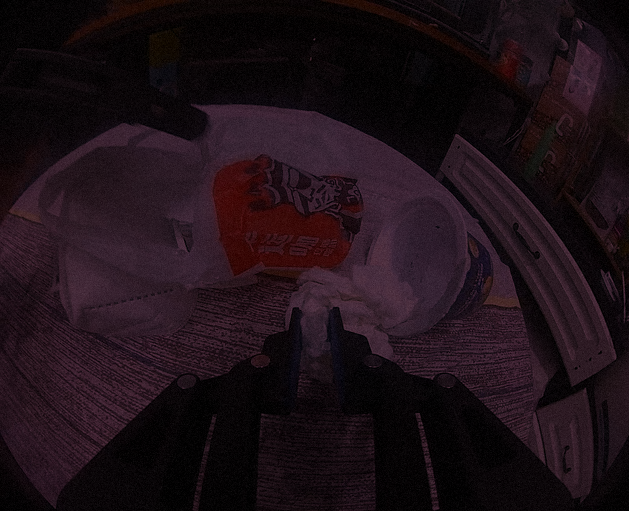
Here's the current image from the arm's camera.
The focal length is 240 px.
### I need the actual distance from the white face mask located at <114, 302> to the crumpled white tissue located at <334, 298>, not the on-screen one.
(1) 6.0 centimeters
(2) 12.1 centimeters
2

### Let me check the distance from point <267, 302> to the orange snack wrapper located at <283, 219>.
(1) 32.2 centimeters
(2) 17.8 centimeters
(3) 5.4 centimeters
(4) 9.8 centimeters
3

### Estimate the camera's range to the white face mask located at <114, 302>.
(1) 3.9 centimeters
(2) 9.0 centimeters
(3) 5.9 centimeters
2

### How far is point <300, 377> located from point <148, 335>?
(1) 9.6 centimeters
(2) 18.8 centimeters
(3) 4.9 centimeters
1

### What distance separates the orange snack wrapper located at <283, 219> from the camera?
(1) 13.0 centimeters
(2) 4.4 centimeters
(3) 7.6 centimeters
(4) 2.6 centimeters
1

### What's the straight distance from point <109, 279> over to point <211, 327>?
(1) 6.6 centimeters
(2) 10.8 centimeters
1

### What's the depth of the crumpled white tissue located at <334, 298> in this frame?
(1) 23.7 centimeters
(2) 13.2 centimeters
2

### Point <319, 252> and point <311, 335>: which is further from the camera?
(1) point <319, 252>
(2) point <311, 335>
1

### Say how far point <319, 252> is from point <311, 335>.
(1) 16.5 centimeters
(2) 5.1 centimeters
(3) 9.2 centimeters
2

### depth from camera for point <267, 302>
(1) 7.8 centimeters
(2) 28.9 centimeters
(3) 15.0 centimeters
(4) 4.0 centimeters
3

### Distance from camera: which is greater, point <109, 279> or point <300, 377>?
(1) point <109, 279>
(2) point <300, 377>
2

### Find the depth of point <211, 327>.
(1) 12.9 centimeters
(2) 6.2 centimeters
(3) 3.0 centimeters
1

